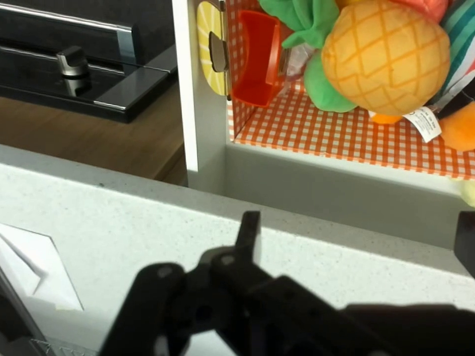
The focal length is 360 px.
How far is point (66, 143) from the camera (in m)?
0.43
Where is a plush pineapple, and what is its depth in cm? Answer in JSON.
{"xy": [385, 53], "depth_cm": 26.2}
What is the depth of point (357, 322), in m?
0.08
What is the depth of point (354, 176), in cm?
44.3
